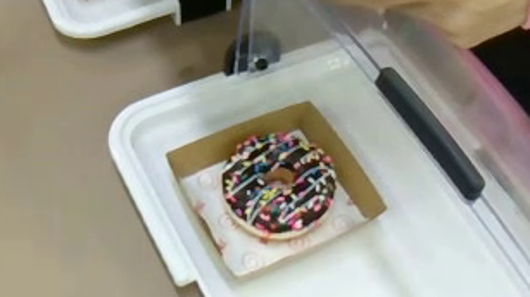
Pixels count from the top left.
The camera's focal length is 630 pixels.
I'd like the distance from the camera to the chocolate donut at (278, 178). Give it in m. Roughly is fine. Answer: It's roughly 0.50 meters from the lens.
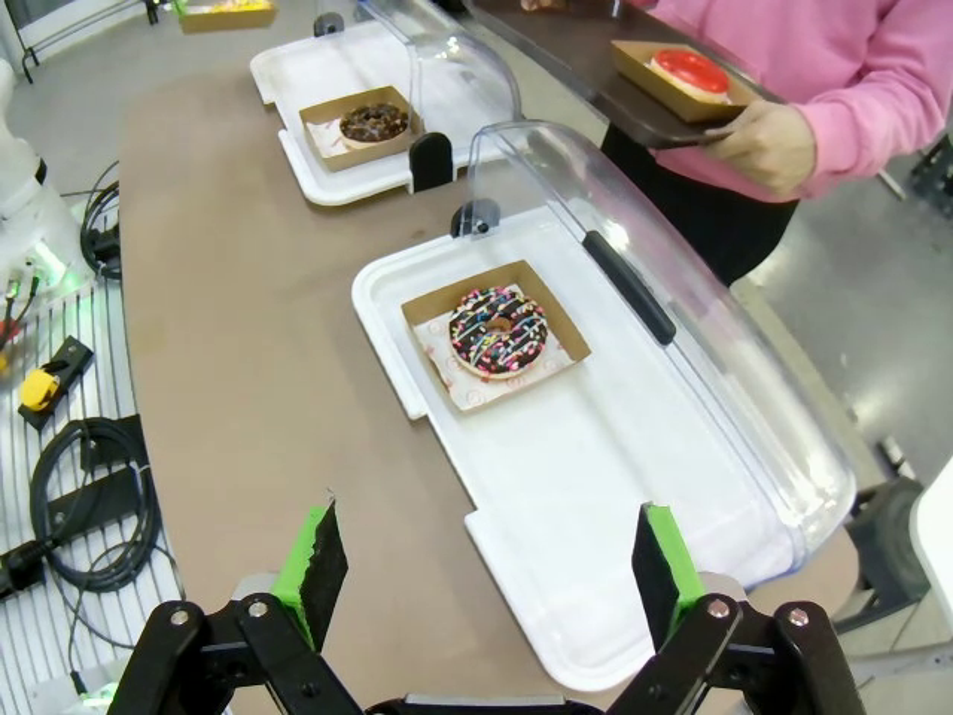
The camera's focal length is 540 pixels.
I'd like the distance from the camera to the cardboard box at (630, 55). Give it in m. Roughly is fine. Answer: It's roughly 0.48 meters from the lens.
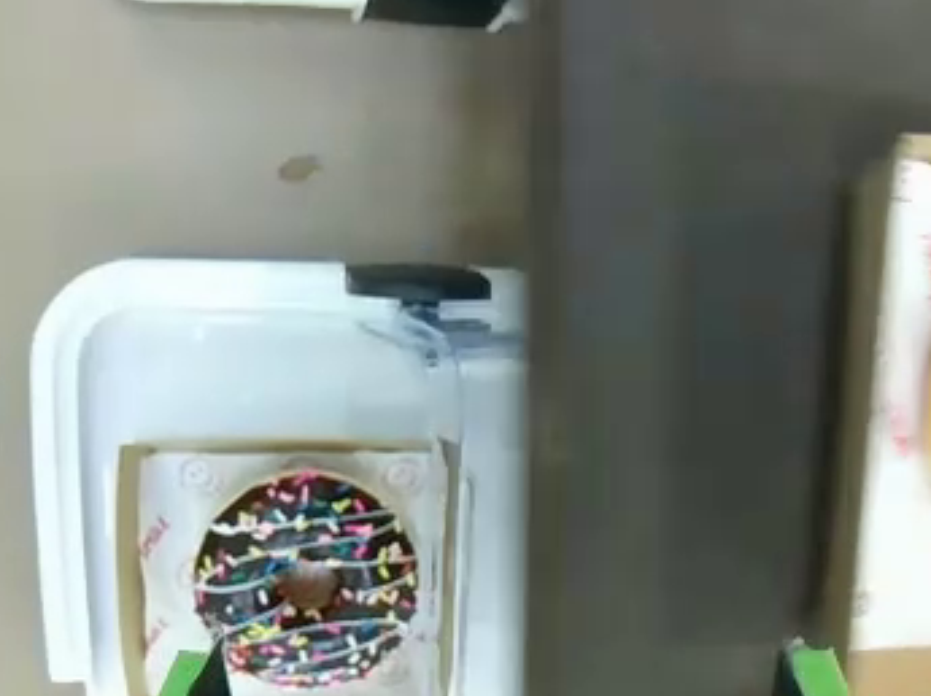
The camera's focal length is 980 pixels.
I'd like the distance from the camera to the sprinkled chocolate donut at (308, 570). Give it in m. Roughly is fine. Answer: It's roughly 0.39 meters from the lens.
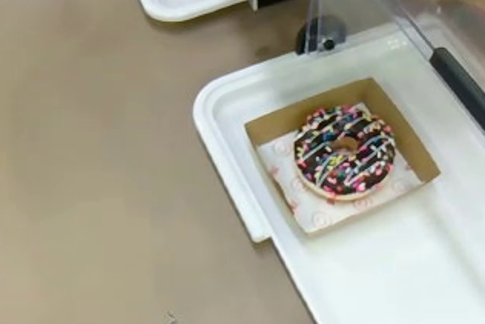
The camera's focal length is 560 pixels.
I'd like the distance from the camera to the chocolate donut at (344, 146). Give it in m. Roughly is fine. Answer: It's roughly 0.50 meters from the lens.
